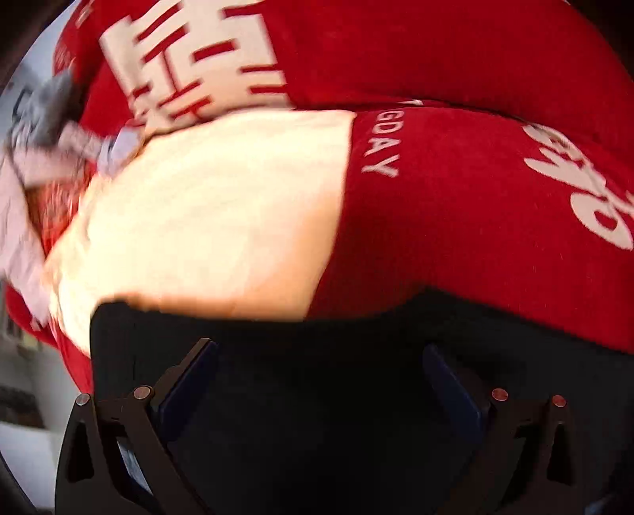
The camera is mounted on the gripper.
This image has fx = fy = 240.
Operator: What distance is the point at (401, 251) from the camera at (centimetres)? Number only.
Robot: 16.1
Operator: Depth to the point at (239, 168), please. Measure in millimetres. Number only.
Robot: 241
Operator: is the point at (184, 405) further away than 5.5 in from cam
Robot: Nope
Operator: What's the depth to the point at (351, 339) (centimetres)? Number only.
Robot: 12.5
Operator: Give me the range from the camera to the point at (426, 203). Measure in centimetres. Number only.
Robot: 17.4
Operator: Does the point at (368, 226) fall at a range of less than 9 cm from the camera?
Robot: Nope
